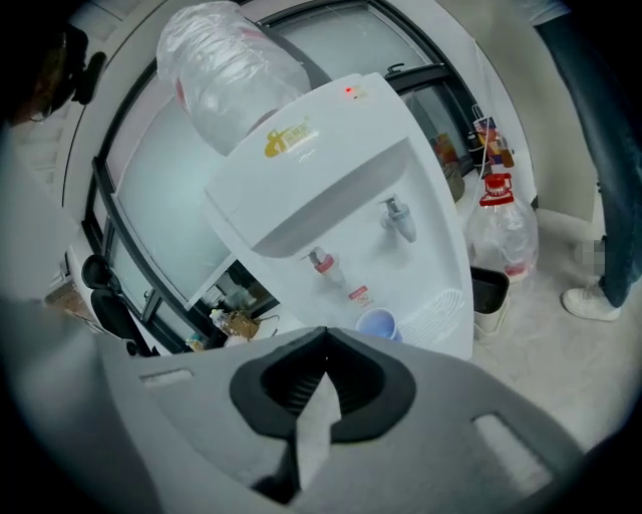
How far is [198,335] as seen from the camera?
1.061 meters

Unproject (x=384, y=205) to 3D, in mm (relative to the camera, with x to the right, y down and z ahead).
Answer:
(87, -70, 203)

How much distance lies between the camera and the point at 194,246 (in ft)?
2.782

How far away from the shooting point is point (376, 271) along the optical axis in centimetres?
24.1

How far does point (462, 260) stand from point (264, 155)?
1.108 ft

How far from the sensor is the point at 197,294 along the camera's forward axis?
97.8 centimetres

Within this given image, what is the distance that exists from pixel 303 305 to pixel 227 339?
46.11 inches

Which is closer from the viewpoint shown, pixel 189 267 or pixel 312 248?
pixel 312 248

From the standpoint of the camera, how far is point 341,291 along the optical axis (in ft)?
0.829

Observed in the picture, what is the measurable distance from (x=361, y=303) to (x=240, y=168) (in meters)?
0.275

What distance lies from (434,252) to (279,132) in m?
0.284

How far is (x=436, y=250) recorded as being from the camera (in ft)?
0.725

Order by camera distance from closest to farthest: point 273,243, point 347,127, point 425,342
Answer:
point 347,127 < point 273,243 < point 425,342

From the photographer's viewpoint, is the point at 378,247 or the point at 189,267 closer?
the point at 378,247

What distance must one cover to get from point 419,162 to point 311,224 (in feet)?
0.544

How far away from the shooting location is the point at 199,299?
1083 millimetres

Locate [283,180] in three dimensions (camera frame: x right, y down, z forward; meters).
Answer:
(-0.045, -0.083, 0.157)

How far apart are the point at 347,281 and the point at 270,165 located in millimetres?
200

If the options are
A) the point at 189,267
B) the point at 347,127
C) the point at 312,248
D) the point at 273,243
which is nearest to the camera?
the point at 347,127

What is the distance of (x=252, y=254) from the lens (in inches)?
7.54

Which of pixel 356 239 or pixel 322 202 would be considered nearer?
pixel 322 202

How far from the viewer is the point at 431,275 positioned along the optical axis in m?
0.244

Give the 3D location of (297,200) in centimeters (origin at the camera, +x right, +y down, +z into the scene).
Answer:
(-3.0, -6.2, 16.6)
